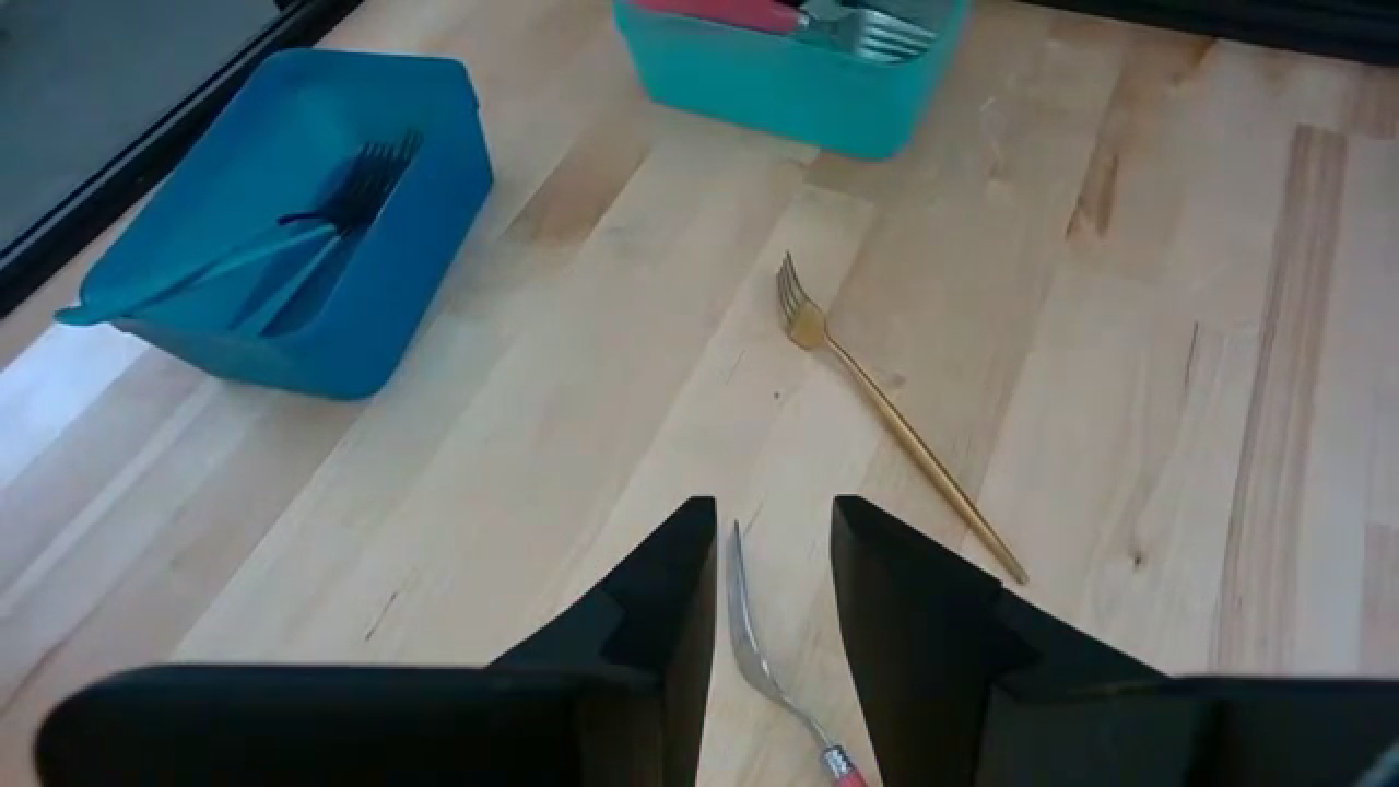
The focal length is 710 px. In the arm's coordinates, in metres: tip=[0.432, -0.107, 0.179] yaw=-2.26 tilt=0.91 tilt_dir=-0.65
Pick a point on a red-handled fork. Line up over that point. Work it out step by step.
Red-handled fork: pixel (746, 639)
Spot straight below the gripper: (760, 709)
Error right in the picture ≈ -0.005 m
Error up in the picture ≈ 0.026 m
Picture right, in the arm's axes = (cos(yaw), sin(yaw)) = (cos(-2.26), sin(-2.26)) = (-0.636, -0.772)
Picture up, in the arm's axes = (-sin(yaw), cos(yaw)) = (0.772, -0.636)
Move = error right · picture right + error up · picture up = -0.005 · (-0.636, -0.772) + 0.026 · (0.772, -0.636) = (0.023, -0.013) m
New position = tip + move = (0.432, -0.107) + (0.023, -0.013) = (0.455, -0.120) m
Length of the move = √(0.023² + (-0.013)²) = 0.026 m
Lined up before moving (within 0.02 m)? 0.026 ≥ 0.02, so no
